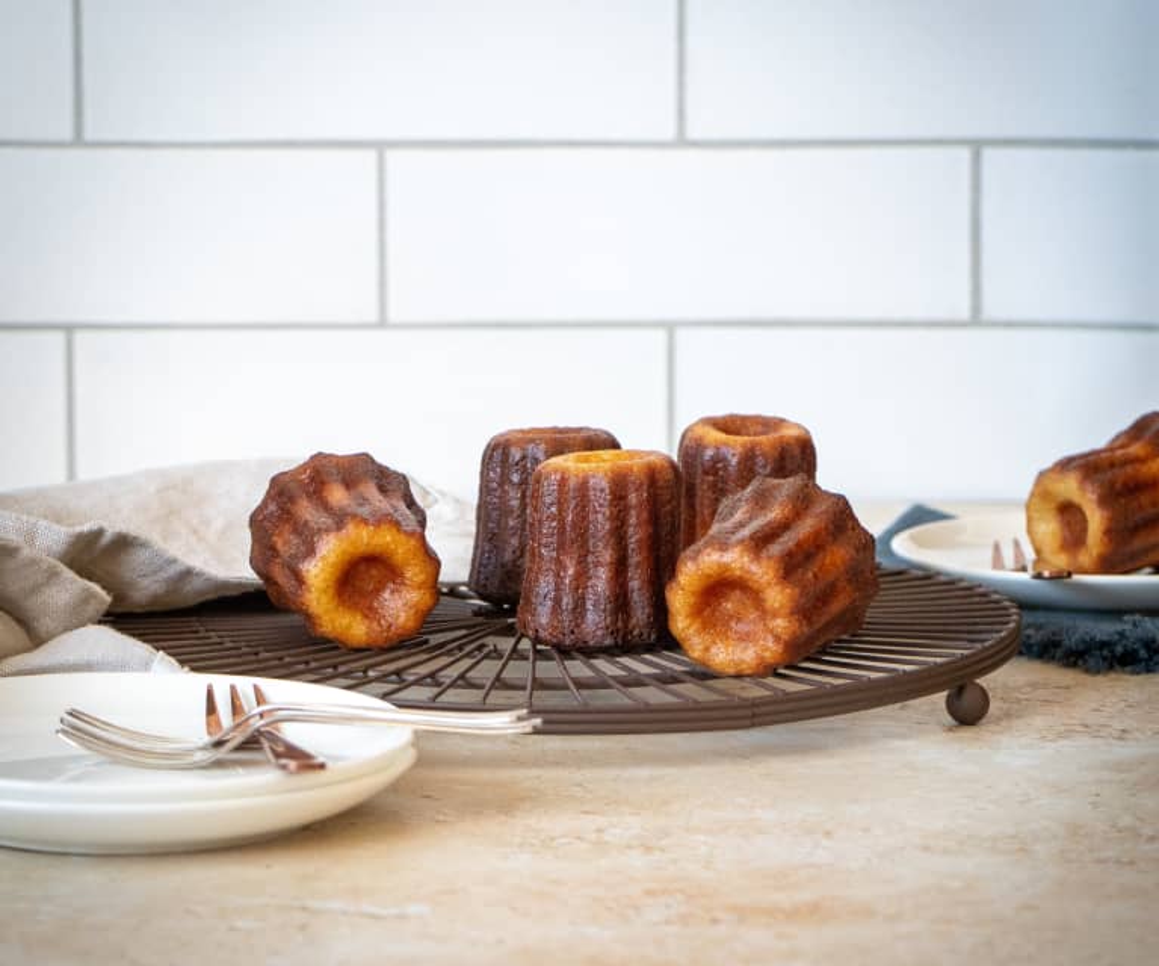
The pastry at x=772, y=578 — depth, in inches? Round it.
25 inches
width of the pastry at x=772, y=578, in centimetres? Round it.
5 centimetres
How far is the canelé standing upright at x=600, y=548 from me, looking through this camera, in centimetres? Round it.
68 centimetres
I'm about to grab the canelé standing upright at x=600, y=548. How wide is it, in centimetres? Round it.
4 centimetres
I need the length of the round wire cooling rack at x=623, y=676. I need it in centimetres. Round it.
25 centimetres
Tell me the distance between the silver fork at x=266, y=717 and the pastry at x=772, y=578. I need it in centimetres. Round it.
15 centimetres
